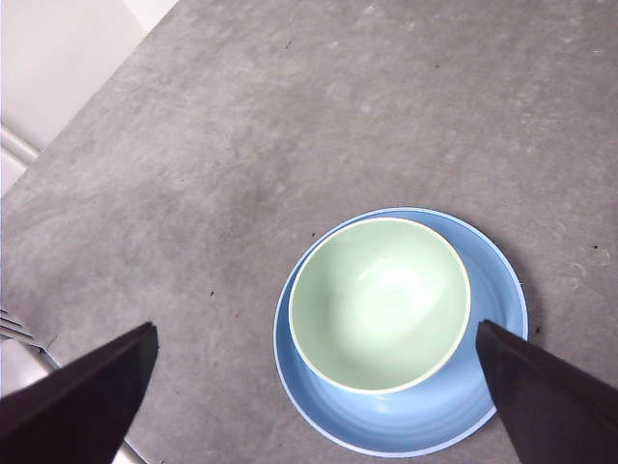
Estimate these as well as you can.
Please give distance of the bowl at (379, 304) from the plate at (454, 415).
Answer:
0.103 m
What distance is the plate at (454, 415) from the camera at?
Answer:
0.310 m
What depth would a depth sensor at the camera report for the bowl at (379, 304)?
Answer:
0.373 m
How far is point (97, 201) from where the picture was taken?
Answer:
0.602 m
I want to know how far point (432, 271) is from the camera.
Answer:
0.361 m
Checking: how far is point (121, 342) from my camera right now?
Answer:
0.108 m
